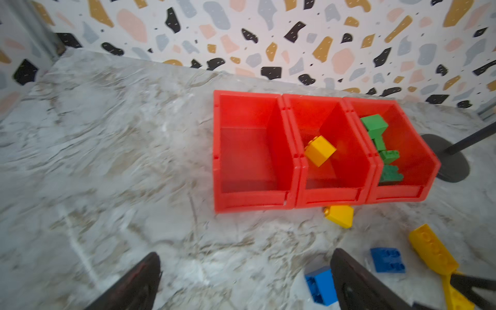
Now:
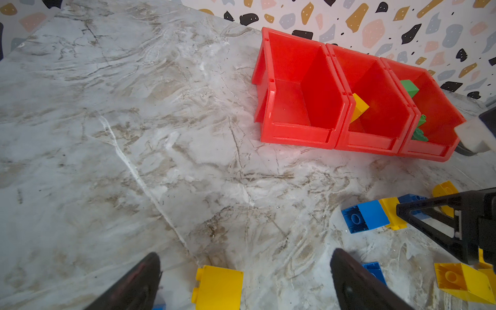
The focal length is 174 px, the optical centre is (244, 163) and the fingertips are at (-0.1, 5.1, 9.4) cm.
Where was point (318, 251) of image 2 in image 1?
out of view
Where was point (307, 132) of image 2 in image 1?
[261, 197]
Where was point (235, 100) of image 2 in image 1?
[196, 160]
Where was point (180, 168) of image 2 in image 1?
[134, 251]
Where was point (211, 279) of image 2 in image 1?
out of view
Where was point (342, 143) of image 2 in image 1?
[301, 202]
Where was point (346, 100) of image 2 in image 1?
[298, 163]
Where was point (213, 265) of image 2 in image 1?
out of view
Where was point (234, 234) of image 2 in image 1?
out of view
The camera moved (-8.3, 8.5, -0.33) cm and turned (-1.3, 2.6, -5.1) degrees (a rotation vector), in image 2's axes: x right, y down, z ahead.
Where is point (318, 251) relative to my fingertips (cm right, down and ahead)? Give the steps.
Same point in image 1: out of view, so can't triangulate
Depth ≈ 22.3 cm
Right of the camera ≈ 9.5 cm
Down from the camera ≈ 10.5 cm
From the fingertips = (right, down, depth) - fingertips = (9.5, 10.5, 22.3) - (-0.1, 5.1, 9.4) = (9.6, 5.4, 12.9) cm
Would the fingertips close on that exact spot? no
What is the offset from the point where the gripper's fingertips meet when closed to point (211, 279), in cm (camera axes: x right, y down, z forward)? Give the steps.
Same point in image 1: out of view, so can't triangulate
Depth ≈ 15.9 cm
Right of the camera ≈ -3.0 cm
Down from the camera ≈ 9.9 cm
From the fingertips = (right, down, depth) - fingertips = (-3.0, 9.9, 15.9) - (-0.1, 5.1, 9.4) = (-2.9, 4.8, 6.5) cm
Would the fingertips close on that exact spot? no
